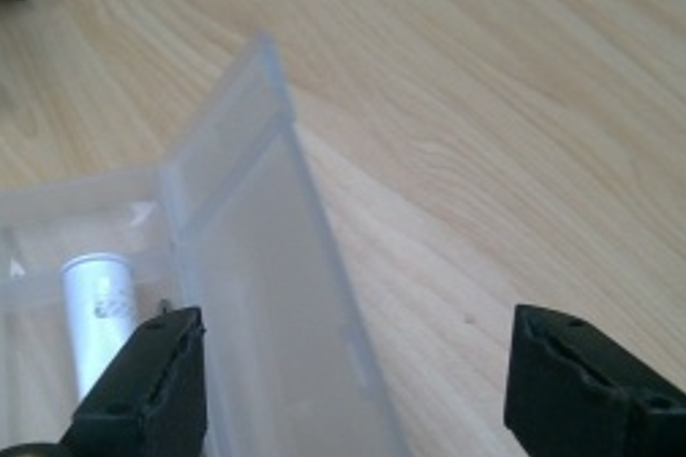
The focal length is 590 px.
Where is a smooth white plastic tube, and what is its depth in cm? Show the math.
Location: (96, 273)
Endpoints: (68, 328), (136, 319)
Span in the image = sqrt((136 - 68)**2 + (328 - 319)**2) = 69 px
Real span ~ 2.3 cm
Depth = focal length * real span / span in the image = 590 * 2.3 / 69 = 19.7 cm
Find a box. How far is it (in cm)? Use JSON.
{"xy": [306, 428], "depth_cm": 20.8}
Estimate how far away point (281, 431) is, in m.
0.208
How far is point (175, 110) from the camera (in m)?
0.281
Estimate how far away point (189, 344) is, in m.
0.093
